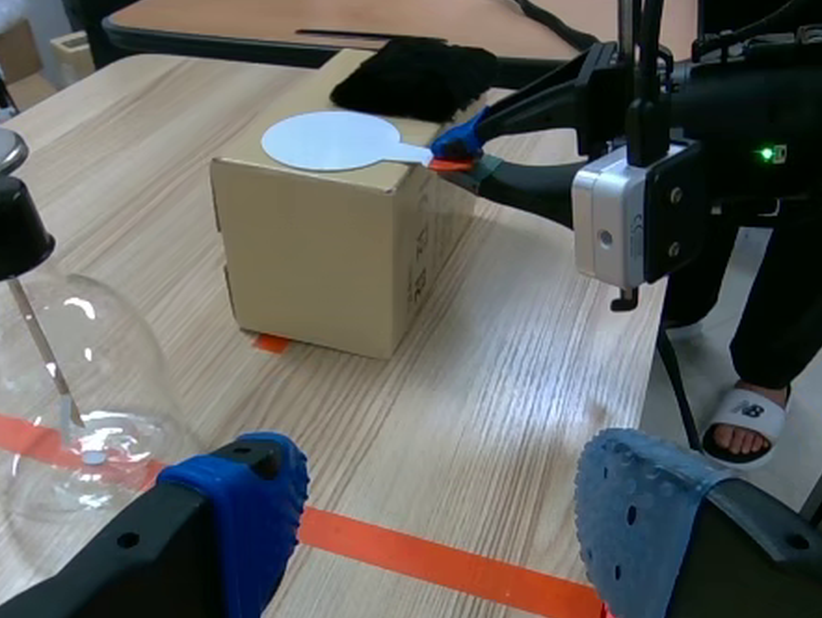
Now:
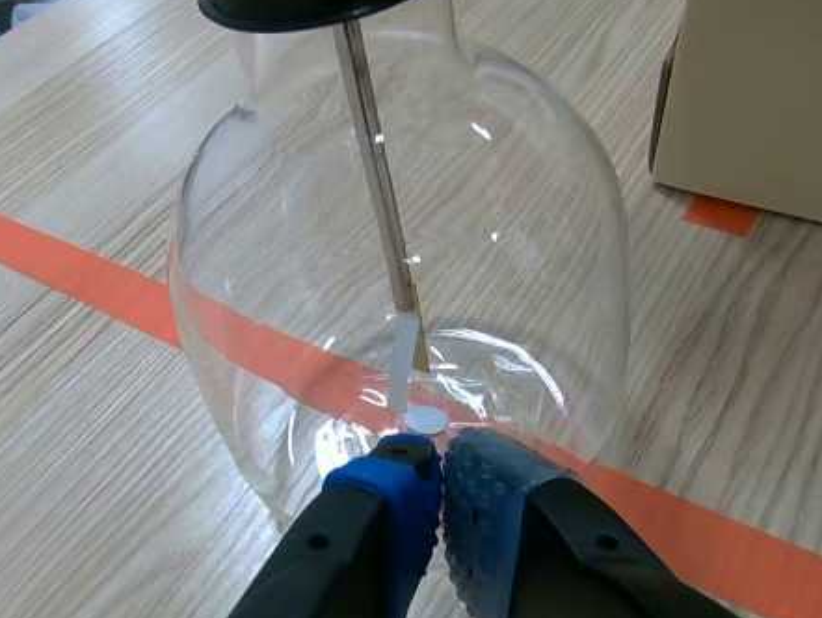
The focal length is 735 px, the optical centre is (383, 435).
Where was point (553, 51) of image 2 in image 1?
[198, 251]
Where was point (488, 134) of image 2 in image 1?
[78, 315]
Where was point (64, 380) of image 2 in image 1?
out of view
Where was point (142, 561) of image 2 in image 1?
out of view
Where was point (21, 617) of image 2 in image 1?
out of view
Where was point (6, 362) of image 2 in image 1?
out of view
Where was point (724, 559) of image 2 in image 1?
hidden
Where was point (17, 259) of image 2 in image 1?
out of view
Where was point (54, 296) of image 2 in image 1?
out of view
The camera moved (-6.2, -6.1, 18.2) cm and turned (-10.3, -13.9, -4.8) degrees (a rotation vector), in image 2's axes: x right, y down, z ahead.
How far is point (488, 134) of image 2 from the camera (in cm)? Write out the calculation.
In image 1: (78, 315)
Lens distortion: small
Without the rotation = (78, 315) rotated by (10.3, 13.9, 4.8) degrees = (278, 168)
Parallax in x = 278 - 488 = -210 px
Pixels from centre = 278 - 383 = -105 px
Depth = (focal length * move right - pixels from centre * move ahead) / parallax = (735 * (-6.2) - (-105) * 18.2) / (-210) = (-4557 - (-1911)) / (-210) = -2646 / (-210) = 12.6 cm
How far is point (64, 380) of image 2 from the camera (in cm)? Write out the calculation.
In image 1: out of view, so can't triangulate
Depth ~ 23.1 cm
